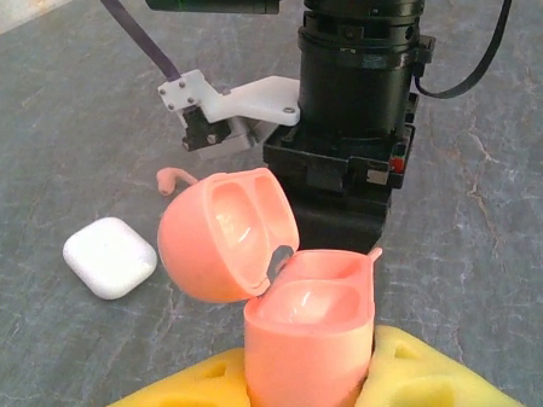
the spot at [35, 233] depth from viewpoint: 34.8 centimeters
the spot at [169, 106] camera depth: 25.8 centimeters
the spot at [526, 342] distance from viewpoint: 26.6 centimeters
front-most of the spot at [275, 360], the spot at [137, 285]: The spot at [275, 360]
distance from the spot at [508, 294] to the spot at [526, 342]: 3.2 centimeters
